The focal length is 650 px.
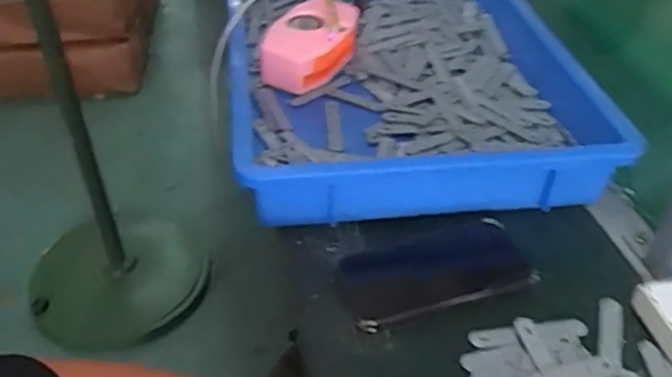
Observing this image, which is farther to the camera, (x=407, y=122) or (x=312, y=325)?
(x=407, y=122)

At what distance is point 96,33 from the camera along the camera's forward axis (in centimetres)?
202.9

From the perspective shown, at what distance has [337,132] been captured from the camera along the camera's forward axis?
2.313 feet

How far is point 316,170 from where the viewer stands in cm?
54.6

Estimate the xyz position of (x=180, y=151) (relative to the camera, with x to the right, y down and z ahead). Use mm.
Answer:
(-467, -111, 1936)

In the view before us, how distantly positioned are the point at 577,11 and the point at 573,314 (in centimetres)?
153.0

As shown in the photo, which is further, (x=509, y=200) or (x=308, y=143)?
(x=308, y=143)

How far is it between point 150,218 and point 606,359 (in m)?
1.395

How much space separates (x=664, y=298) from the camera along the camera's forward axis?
20.17 inches

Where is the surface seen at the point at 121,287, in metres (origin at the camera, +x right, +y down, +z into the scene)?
(-0.492, 0.227, 1.474)

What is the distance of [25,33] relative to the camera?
198.5 centimetres

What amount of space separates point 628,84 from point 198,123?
4.144 feet

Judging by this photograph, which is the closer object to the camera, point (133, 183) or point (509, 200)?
point (509, 200)

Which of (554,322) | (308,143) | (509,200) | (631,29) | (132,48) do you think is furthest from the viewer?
(132,48)

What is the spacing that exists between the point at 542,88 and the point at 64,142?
1.691 m

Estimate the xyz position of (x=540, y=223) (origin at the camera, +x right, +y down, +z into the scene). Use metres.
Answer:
(0.194, 0.033, 0.620)

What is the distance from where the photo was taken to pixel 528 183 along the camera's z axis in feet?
1.966

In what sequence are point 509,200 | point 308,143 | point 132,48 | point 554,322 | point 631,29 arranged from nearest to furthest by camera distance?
point 554,322 → point 509,200 → point 308,143 → point 631,29 → point 132,48

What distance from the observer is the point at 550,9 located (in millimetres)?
1884

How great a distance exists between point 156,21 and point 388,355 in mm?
2164

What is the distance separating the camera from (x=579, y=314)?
0.535 meters

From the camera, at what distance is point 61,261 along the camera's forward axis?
1.511 metres

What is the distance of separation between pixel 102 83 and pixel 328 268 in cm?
171.9
